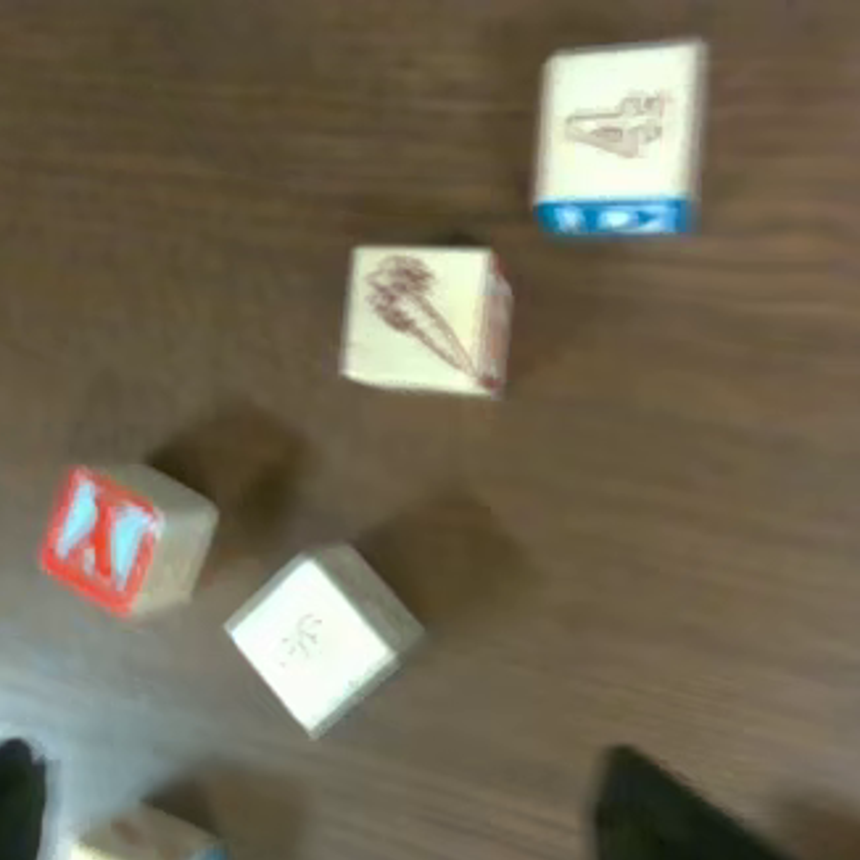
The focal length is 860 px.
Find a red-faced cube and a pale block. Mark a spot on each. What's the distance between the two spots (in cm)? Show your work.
Red-faced cube: at (125, 544), depth ≈ 21.5 cm
Pale block: at (431, 291), depth ≈ 18.6 cm
Gap across the image ≈ 9.3 cm
Depth gap = 21.5 − 18.6 = 2.9 cm
Straight-line distance = √(gap across the image² + depth gap²) = √(9.3² + 2.9²) = 9.7 cm
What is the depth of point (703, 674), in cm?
19.7
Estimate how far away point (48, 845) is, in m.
0.264
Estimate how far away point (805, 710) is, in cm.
19.0
